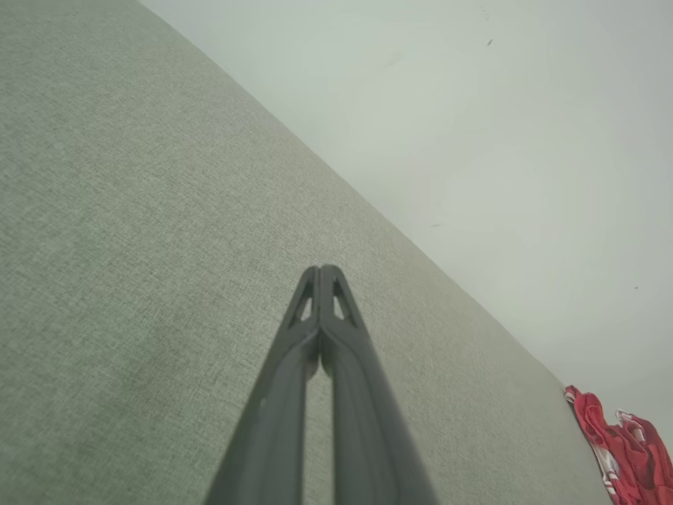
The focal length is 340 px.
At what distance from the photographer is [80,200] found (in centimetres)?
16.7

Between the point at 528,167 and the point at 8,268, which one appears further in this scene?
the point at 528,167

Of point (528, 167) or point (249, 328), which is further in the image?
point (528, 167)

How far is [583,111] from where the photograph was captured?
1.815ft

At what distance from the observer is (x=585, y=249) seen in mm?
676

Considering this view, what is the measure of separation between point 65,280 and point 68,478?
0.081 m

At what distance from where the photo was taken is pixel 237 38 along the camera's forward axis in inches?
20.89

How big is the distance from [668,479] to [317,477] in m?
0.614

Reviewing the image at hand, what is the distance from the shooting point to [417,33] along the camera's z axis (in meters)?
0.515

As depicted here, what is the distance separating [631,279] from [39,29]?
96.6 centimetres

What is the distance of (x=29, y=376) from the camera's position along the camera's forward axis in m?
0.116

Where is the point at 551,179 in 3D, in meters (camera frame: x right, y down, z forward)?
(0.373, -0.127, 0.611)

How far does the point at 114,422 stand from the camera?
0.126m

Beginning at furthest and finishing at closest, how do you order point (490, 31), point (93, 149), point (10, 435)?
point (490, 31) → point (93, 149) → point (10, 435)

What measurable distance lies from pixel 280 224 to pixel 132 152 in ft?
0.368

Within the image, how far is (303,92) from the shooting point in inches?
22.29

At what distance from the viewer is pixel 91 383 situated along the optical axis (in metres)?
0.129

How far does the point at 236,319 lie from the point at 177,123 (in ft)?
0.560

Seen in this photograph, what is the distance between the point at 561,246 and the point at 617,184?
13.8 cm

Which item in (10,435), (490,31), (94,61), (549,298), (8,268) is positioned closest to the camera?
(10,435)

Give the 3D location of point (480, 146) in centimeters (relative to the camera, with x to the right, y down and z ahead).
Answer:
(24.2, -17.8, 59.2)

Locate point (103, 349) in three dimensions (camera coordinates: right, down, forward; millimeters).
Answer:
(-101, 42, 138)

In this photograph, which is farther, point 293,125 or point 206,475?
point 293,125
